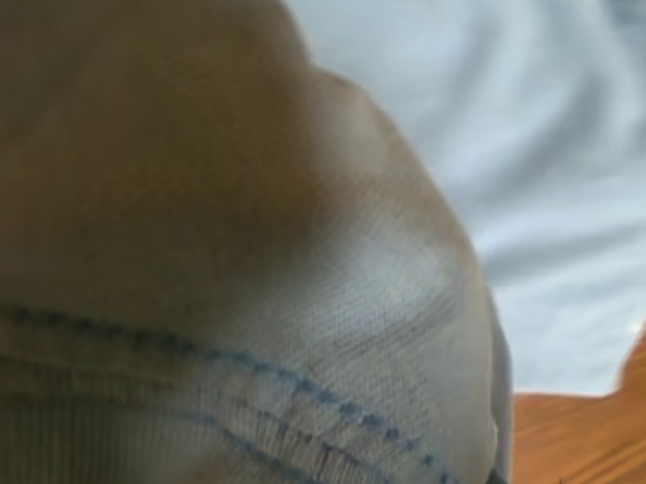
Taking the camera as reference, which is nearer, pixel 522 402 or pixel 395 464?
pixel 395 464

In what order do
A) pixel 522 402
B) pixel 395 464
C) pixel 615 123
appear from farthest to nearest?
1. pixel 522 402
2. pixel 615 123
3. pixel 395 464

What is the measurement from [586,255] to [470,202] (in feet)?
0.21

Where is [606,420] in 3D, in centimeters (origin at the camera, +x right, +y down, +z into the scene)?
(15.0, 9.5, 29.2)

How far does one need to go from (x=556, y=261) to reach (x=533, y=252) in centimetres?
1.4

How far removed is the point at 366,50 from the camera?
0.20 m

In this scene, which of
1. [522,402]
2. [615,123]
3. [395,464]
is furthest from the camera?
[522,402]

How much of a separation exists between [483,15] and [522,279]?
4.21 inches

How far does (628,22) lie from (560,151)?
2.05 inches

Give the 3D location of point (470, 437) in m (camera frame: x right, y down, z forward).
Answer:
(0.020, 0.027, 0.079)

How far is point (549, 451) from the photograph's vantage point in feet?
0.96

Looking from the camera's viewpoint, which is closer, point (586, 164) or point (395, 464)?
point (395, 464)

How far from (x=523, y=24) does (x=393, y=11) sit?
47 millimetres

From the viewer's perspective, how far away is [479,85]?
0.21m

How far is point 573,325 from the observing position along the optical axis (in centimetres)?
25.9

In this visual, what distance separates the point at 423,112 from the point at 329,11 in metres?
0.05

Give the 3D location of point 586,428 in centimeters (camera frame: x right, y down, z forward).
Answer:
(13.7, 9.8, 29.0)

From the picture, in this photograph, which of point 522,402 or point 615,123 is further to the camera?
point 522,402

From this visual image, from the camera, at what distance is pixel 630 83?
21.4 cm

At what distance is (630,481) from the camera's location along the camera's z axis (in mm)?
315

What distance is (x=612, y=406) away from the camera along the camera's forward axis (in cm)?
28.9

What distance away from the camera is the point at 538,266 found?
24.3cm

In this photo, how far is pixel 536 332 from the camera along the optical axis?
10.07 inches
